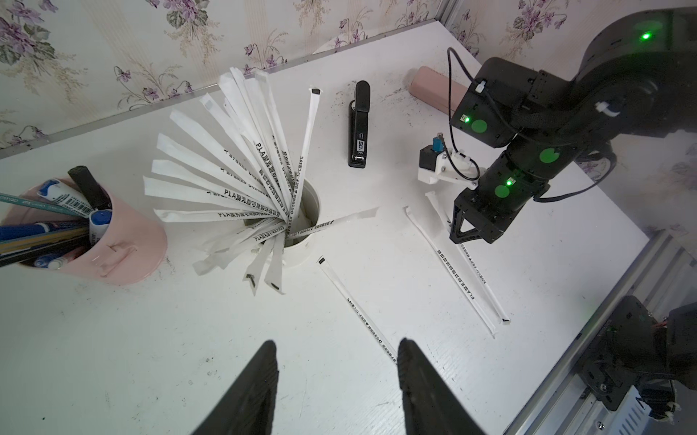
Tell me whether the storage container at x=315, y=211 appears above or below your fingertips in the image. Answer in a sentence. The storage container at x=315, y=211 appears above the fingertips in the image.
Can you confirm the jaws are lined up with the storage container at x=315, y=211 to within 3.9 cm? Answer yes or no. no
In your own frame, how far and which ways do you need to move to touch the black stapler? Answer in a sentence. The end effector reaches the black stapler with its fingertips after moving 2.9 cm to the right, 2.4 cm up and 40.3 cm forward.
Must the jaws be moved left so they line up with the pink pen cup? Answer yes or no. yes
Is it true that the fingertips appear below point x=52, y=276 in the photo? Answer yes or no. Yes.
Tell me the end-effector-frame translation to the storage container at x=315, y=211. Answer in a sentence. In the end effector's own frame, reaching the storage container at x=315, y=211 takes a move of 3.7 cm to the left, 5.1 cm down and 22.0 cm forward.
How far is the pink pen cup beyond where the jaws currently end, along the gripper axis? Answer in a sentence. The fingertips would come level with the pink pen cup after a forward move of 16.7 cm.
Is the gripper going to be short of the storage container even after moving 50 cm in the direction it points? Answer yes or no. no
